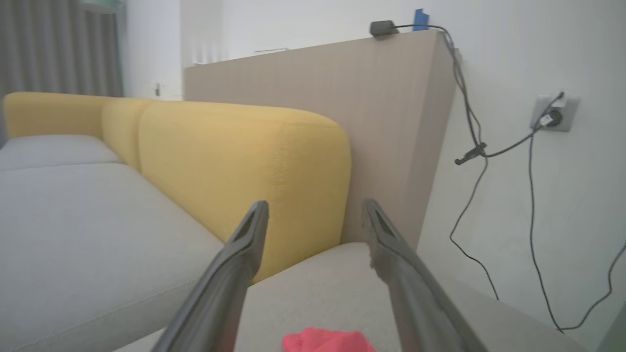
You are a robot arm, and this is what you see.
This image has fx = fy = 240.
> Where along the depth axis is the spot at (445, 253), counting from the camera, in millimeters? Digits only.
820
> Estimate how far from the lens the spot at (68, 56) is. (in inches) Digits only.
91.5
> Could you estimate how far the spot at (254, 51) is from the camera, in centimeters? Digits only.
140.8
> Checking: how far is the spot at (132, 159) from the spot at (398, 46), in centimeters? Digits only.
141.4
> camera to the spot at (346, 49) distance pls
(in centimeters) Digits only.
70.2
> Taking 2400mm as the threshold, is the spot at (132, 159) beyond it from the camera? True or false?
false
